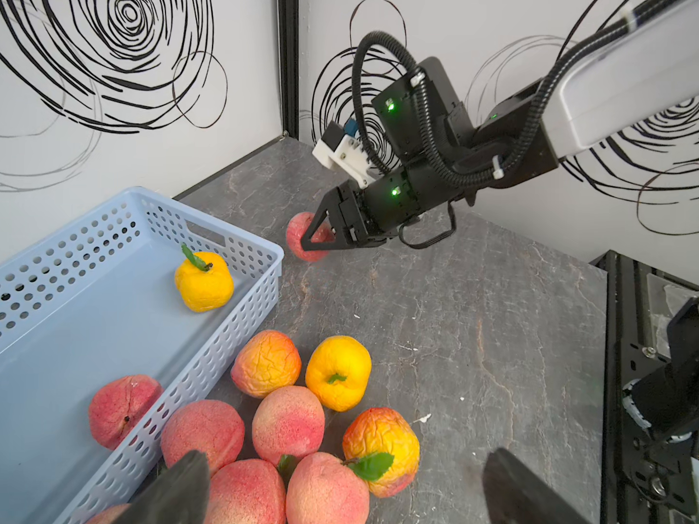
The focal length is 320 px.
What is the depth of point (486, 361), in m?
0.429
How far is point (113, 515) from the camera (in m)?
0.243
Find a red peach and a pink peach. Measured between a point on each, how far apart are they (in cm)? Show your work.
Red peach: pixel (121, 402), depth: about 29.6 cm
Pink peach: pixel (205, 426), depth: about 28.1 cm
Gap in the image plane: about 8.5 cm
Depth gap = 29.6 - 28.1 = 1.5 cm
Distance = sqrt(gap in the image plane^2 + depth gap^2) = sqrt(8.5^2 + 1.5^2) = 8.6 cm
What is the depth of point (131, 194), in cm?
45.0
